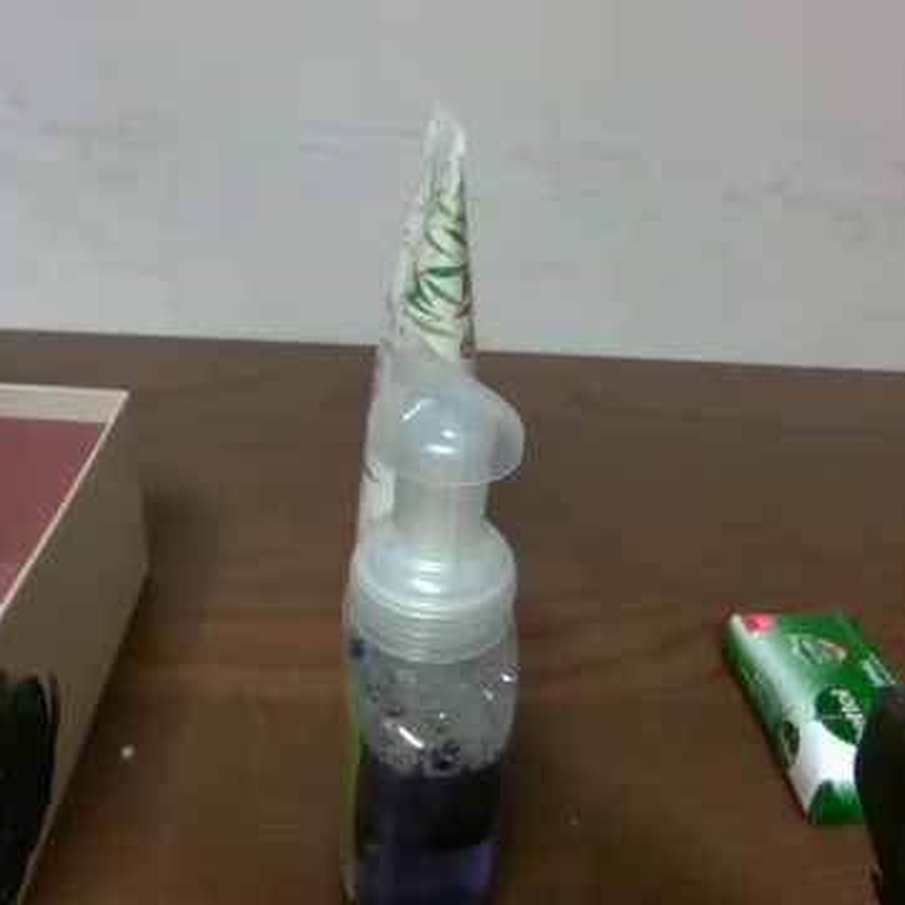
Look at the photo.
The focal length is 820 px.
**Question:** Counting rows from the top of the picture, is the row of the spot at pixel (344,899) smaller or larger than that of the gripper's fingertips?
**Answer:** The row number is larger for the spot at pixel (344,899).

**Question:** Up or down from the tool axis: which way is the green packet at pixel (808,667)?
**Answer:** Move down.

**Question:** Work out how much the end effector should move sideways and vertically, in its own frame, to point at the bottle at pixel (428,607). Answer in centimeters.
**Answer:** Move the gripper 0.6 cm to the left and 3.7 cm down.

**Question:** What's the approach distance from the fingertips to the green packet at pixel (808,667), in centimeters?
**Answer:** 18.3 cm in the pointing direction.

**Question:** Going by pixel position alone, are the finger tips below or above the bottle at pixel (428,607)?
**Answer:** In the 2D image, the finger tips are below the bottle at pixel (428,607).

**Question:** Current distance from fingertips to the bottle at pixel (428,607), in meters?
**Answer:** It's 0.089 m.

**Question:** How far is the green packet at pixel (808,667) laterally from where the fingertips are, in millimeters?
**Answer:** Probably 138 mm to the right.

